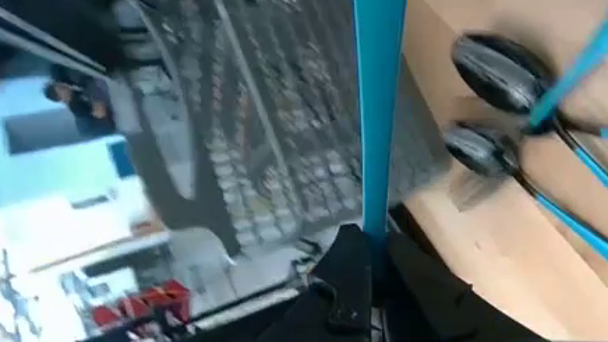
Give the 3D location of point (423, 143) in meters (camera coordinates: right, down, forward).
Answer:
(0.088, -0.020, 0.325)

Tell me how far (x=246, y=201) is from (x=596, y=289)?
0.800 feet

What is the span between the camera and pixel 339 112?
310mm

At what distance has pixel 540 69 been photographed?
0.234 m

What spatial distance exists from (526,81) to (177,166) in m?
0.252

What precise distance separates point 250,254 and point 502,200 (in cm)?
18.1

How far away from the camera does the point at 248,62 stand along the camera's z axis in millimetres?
299

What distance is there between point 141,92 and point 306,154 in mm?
159

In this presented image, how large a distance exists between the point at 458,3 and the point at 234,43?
0.484ft

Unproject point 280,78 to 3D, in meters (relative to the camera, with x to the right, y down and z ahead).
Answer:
(-0.015, -0.061, 0.303)

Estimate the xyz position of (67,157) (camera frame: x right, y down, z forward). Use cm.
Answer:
(-193.5, -11.5, 388.6)

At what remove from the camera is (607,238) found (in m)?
0.231

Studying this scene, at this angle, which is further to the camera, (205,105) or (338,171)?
(205,105)

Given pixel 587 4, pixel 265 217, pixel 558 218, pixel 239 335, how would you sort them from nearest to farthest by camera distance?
pixel 587 4, pixel 558 218, pixel 265 217, pixel 239 335

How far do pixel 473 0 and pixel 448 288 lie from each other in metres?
0.250

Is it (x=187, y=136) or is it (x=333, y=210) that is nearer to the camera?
(x=333, y=210)

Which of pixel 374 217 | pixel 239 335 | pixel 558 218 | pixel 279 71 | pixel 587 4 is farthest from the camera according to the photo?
pixel 239 335

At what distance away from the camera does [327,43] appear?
328 millimetres

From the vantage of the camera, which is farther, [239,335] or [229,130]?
[239,335]

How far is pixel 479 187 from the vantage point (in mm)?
305

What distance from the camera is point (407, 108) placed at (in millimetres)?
332

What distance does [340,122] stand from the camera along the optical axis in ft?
1.009

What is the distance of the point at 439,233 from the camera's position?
0.362 m
